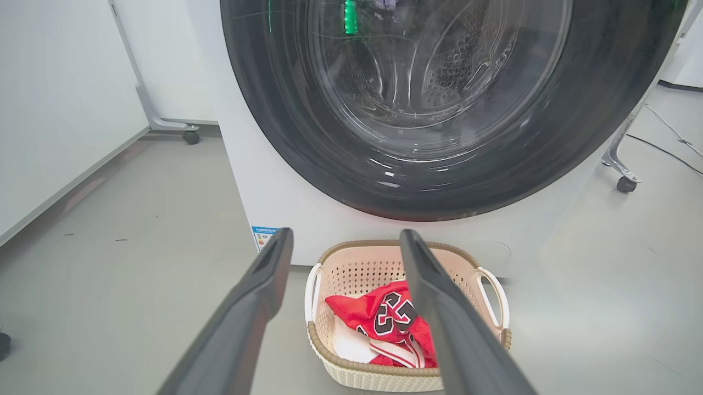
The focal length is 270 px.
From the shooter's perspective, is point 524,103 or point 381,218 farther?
point 381,218

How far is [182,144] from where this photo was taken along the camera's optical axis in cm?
112.0

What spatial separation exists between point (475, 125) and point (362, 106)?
17.1cm

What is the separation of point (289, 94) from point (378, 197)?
195mm

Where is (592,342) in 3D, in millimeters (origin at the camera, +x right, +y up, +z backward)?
(472, -255, -506)

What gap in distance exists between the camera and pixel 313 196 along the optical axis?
0.47m

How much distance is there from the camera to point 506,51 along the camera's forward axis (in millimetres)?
338

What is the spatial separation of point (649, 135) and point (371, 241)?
1874 millimetres

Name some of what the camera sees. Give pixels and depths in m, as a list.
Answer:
- basket [384, 244]: 0.499 m
- clothes [373, 312]: 0.427 m
- white wall panel [55, 109]: 0.660 m

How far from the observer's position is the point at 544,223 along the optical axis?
0.48 meters

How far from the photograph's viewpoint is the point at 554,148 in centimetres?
34.3

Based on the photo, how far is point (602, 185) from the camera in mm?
969

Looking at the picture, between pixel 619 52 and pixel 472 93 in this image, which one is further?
pixel 472 93

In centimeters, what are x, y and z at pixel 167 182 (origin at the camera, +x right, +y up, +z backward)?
(-62.0, 9.8, -88.4)

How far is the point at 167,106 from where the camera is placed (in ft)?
3.34

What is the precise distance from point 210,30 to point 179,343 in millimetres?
510

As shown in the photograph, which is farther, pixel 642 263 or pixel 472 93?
pixel 642 263

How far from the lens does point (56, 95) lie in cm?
66.2
